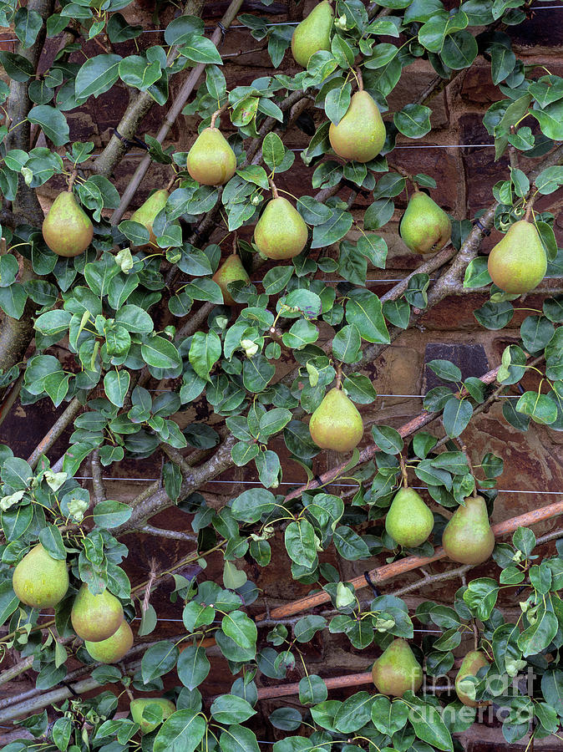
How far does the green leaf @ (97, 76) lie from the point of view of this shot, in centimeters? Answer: Approximately 131 centimeters
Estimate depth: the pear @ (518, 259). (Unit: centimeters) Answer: Approximately 121 centimeters
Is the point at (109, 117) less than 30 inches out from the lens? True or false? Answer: False
